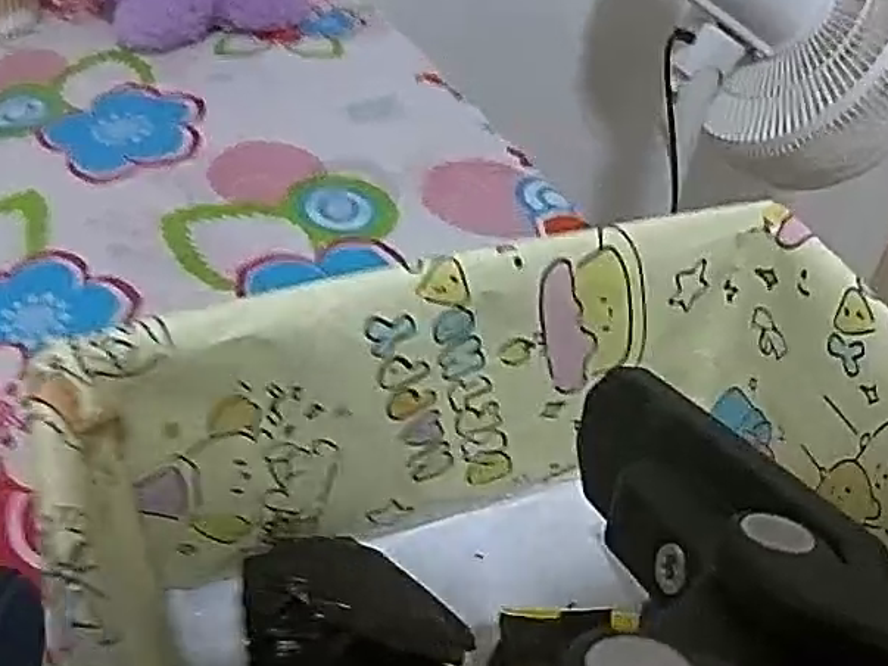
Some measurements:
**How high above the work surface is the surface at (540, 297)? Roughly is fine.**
9 cm

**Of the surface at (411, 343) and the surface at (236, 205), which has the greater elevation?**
The surface at (411, 343)

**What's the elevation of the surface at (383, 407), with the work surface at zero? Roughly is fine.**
7 cm

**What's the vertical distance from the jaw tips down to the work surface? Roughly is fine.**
11 cm

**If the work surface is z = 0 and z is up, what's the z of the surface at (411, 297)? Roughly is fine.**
10 cm

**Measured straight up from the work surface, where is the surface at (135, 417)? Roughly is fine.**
8 cm

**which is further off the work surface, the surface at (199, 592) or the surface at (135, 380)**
The surface at (135, 380)

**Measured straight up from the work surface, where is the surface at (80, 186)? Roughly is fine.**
0 cm

